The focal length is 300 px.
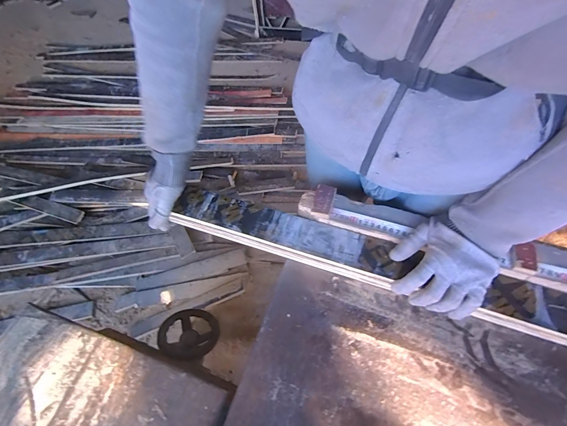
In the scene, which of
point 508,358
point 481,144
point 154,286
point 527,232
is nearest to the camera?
point 481,144

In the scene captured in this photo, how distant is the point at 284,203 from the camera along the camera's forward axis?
1439mm

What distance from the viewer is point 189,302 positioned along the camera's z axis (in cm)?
118.7

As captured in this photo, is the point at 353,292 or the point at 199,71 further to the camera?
the point at 353,292

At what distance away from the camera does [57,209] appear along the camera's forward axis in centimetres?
141.9

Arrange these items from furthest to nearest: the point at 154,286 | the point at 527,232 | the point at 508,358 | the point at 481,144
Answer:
the point at 154,286 → the point at 508,358 → the point at 527,232 → the point at 481,144

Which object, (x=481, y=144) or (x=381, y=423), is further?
(x=381, y=423)

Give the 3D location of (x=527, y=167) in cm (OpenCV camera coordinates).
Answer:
(28.2, -5.3, 35.5)

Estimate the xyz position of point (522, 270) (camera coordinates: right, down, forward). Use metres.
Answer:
(0.339, 0.081, 0.435)

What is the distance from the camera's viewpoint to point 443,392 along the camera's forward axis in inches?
16.20

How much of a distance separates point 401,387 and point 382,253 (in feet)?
0.610

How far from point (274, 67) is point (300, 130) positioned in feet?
2.658

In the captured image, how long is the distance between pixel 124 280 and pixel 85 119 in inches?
48.33

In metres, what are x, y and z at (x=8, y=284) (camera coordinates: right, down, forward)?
(-1.159, 0.301, 1.227)

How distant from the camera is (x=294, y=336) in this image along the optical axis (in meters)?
0.455

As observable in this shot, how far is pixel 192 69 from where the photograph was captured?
1.339 ft

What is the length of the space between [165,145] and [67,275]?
3.676ft

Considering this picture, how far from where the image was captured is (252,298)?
3.769 ft

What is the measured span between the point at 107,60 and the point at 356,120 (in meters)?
2.622

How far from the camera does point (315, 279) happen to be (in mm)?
506

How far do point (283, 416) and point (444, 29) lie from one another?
450mm

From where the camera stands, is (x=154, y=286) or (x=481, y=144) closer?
(x=481, y=144)

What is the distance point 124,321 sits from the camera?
46.50 inches
